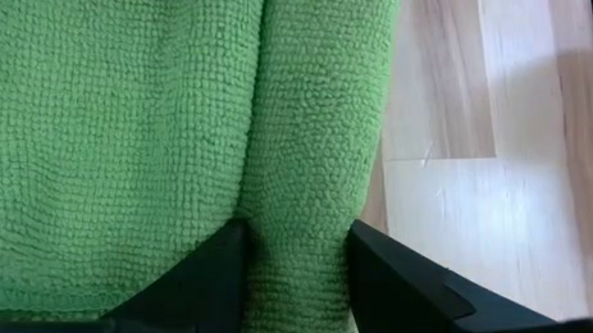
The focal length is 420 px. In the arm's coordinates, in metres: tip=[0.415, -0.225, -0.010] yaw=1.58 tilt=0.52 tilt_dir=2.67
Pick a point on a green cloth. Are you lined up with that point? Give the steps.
Green cloth: at (112, 86)
Going straight down, the gripper lands at: (289, 239)
Offset right in the image ≈ -0.046 m
Offset up in the image ≈ 0.038 m
Image right, in the arm's axes = (cos(yaw), sin(yaw)) = (cos(1.58), sin(1.58)) = (-0.009, 1.000)
Image up, in the arm's axes = (-sin(yaw), cos(yaw)) = (-1.000, -0.009)
Move = offset right × image right + offset up × image up = -0.046 × (-0.009, 1.000) + 0.038 × (-1.000, -0.009) = (-0.038, -0.046) m
Target = tip + move = (0.415, -0.225) + (-0.038, -0.046) = (0.377, -0.271) m
Distance to move = √((-0.038)² + (-0.046)²) = 0.060 m
Lined up (within 0.02 m)? 0.060 ≥ 0.02, so no
